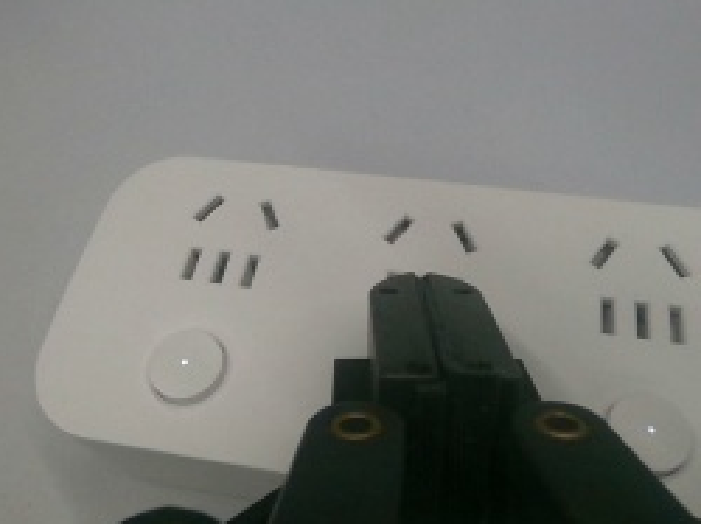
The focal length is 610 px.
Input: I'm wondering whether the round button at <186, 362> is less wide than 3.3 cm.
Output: Yes
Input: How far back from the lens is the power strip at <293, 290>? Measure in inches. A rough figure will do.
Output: Around 5 in.
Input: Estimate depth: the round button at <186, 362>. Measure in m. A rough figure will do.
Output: The camera is 0.12 m from the round button at <186, 362>.
